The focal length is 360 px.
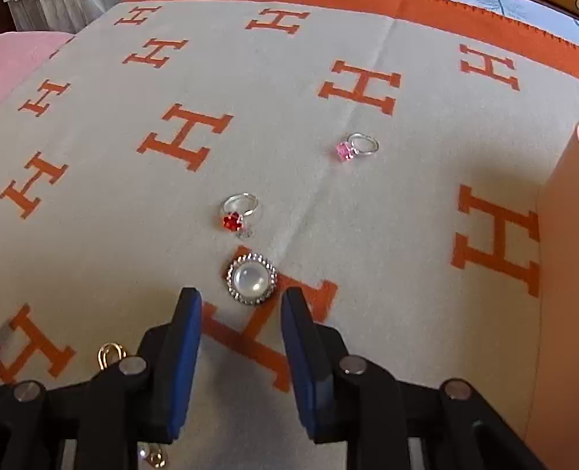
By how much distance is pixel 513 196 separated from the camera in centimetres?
15.0

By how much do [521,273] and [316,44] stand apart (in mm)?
200

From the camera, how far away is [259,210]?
0.518 ft

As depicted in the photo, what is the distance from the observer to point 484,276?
0.433 feet

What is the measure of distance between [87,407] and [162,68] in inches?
9.62

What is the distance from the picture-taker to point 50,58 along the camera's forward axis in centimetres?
28.3

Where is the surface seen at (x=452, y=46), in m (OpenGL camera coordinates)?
(0.129, 0.137, -0.222)

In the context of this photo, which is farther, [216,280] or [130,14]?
[130,14]

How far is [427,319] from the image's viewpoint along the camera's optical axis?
0.126 metres

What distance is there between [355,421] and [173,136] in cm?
17.4

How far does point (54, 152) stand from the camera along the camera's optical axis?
0.640 ft

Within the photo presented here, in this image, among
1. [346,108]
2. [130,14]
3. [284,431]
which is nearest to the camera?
[284,431]

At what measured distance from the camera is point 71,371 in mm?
121

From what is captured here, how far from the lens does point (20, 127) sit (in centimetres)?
22.0

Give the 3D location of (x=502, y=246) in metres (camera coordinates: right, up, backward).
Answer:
(0.095, -0.007, -0.138)

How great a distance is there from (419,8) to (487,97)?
13.5 cm

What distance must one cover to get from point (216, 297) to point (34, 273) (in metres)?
0.101

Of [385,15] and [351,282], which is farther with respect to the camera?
[385,15]

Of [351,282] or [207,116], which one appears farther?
[207,116]

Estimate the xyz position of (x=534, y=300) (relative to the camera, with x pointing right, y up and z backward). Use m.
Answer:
(0.105, -0.030, -0.123)

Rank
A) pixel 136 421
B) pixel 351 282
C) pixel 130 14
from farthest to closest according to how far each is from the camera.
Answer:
pixel 130 14, pixel 351 282, pixel 136 421

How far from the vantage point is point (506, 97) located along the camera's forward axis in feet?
0.618

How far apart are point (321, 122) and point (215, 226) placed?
8.2cm
